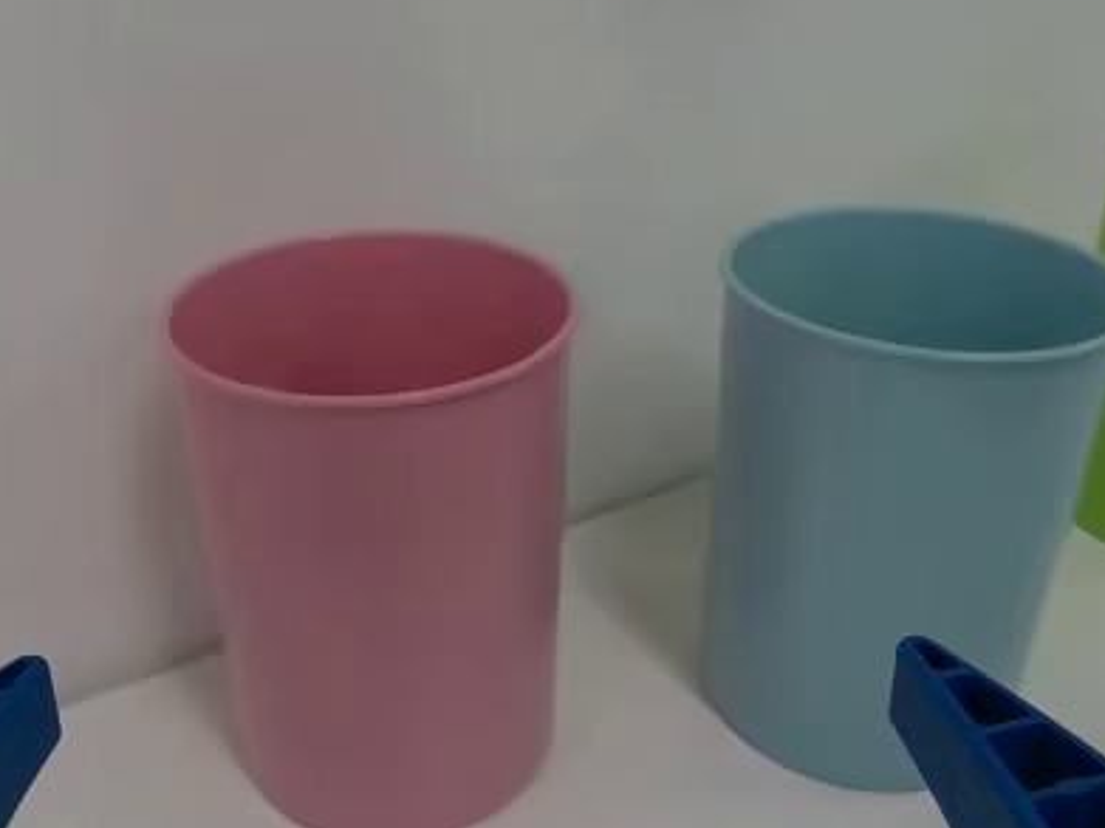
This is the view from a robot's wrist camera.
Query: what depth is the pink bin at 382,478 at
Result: Roughly 0.393 meters
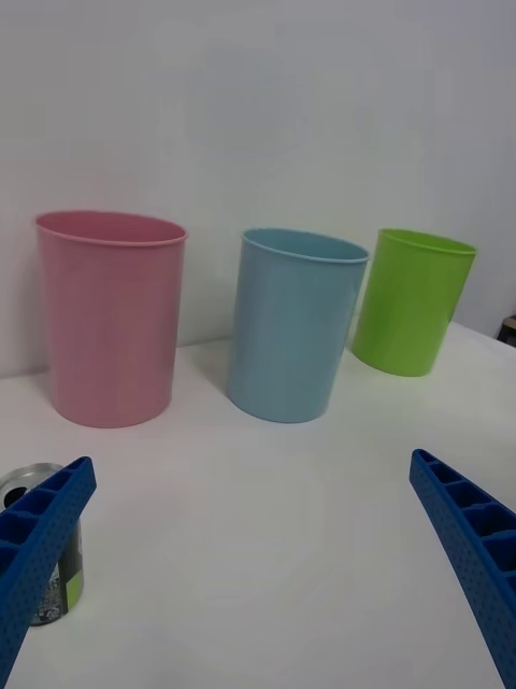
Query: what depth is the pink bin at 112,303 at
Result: Roughly 0.437 meters
